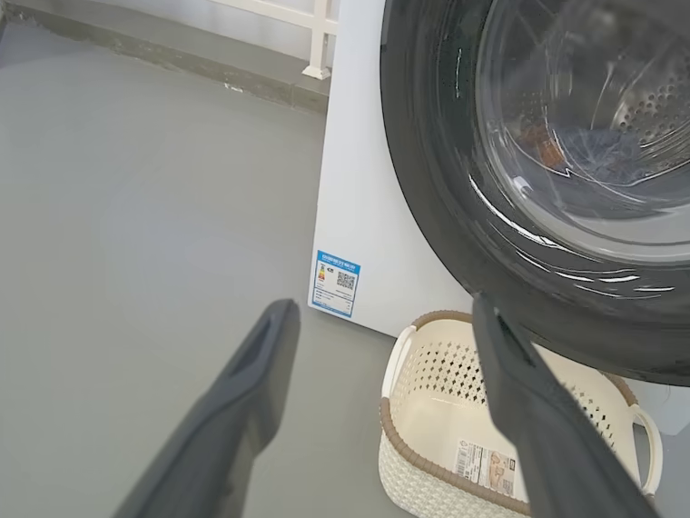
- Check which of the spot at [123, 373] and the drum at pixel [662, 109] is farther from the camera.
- The spot at [123, 373], by depth.
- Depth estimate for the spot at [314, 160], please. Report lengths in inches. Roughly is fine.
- The spot at [314, 160] sits about 36 inches away.
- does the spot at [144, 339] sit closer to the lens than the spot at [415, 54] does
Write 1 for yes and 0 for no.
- 0
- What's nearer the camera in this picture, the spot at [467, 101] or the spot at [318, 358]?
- The spot at [467, 101], by the look of it.
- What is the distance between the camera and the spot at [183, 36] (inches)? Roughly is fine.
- The spot at [183, 36] sits about 45 inches away.
